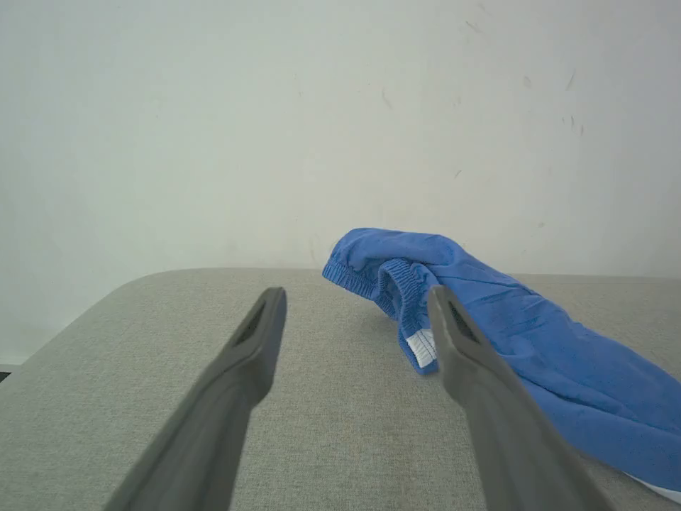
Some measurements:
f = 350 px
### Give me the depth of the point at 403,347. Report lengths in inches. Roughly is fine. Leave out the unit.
12

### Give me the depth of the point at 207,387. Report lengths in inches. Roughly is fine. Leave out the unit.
3

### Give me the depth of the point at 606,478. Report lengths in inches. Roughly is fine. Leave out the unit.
8

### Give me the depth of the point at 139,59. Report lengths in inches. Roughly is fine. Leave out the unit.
20

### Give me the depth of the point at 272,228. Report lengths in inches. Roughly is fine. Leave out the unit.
24

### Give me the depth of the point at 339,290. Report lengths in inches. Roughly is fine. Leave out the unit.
17

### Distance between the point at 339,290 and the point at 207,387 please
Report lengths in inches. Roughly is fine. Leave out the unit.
14

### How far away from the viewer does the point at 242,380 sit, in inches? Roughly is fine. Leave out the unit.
3

